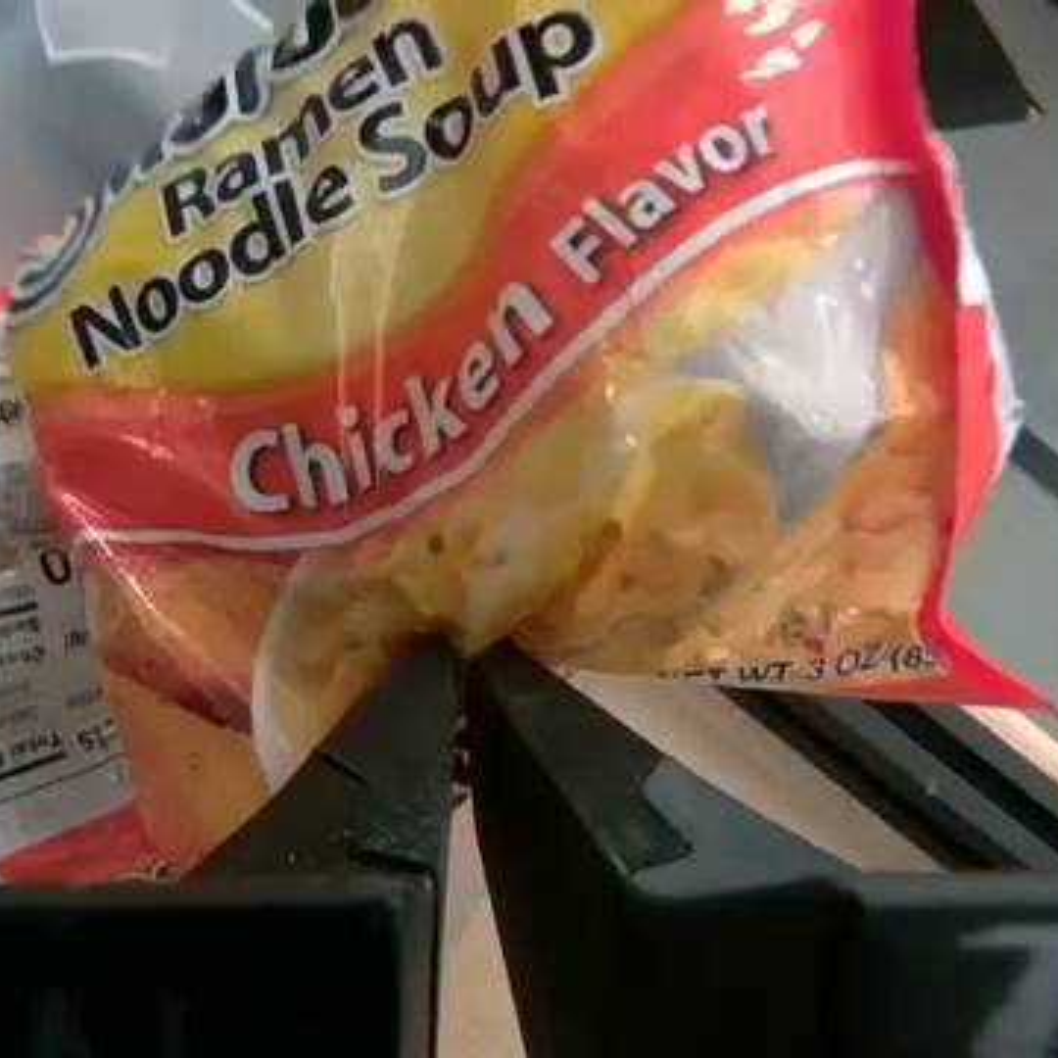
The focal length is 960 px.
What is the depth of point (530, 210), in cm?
9.1
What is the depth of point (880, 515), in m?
0.097
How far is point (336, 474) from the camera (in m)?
0.101
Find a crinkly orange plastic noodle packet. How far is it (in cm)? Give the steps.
Position in the image: (504, 342)
Opposite edges: (44, 469), (981, 296)
Size in pixels = √((981 − 44)² + (469 − 296)²) = 953 px
Physical size ≈ 10.2 cm
Distance from the camera = focal length × physical size / size in pixels = 960 × 10.2 / 953 = 10.3 cm
